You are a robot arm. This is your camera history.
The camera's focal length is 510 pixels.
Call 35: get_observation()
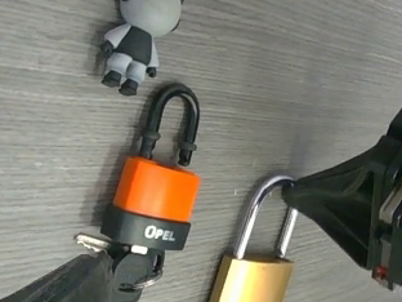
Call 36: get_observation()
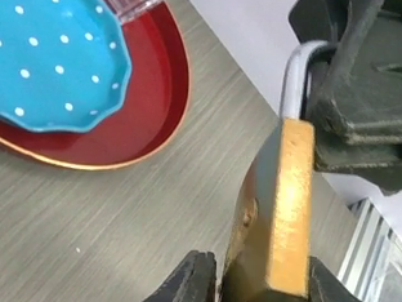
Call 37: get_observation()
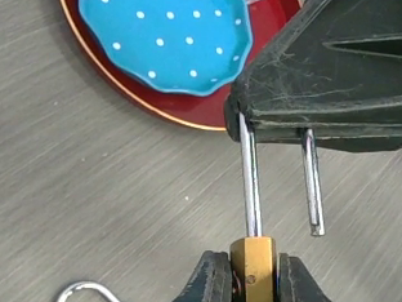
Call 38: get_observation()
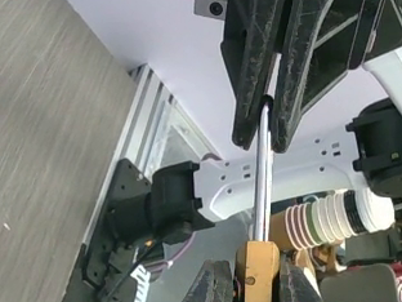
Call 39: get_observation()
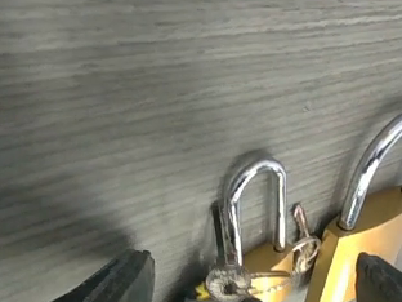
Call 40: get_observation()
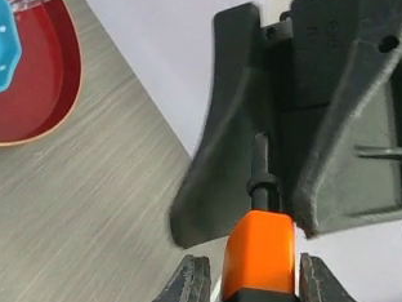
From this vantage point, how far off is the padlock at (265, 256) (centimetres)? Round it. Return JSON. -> {"answer_cm": 13}
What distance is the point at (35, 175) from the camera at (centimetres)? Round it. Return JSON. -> {"answer_cm": 55}
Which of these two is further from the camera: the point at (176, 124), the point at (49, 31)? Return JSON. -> {"answer": "point at (176, 124)"}
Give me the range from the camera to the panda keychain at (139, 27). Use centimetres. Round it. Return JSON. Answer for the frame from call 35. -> {"answer_cm": 24}
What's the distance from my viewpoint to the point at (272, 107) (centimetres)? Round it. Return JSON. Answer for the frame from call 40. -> {"answer_cm": 22}
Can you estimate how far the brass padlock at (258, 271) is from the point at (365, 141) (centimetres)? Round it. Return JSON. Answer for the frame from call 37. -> {"answer_cm": 7}
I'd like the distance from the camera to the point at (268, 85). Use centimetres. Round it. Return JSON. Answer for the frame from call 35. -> {"answer_cm": 32}
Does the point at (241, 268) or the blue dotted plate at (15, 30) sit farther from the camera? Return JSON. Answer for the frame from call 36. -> {"answer": "blue dotted plate at (15, 30)"}
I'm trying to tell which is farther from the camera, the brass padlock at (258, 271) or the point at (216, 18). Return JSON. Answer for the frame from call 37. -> {"answer": "point at (216, 18)"}
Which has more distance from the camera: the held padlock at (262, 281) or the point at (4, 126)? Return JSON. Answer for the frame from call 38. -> {"answer": "point at (4, 126)"}
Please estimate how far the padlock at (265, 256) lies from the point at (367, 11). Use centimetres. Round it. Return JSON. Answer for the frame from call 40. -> {"answer_cm": 11}
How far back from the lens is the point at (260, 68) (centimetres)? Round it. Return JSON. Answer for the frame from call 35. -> {"answer_cm": 31}
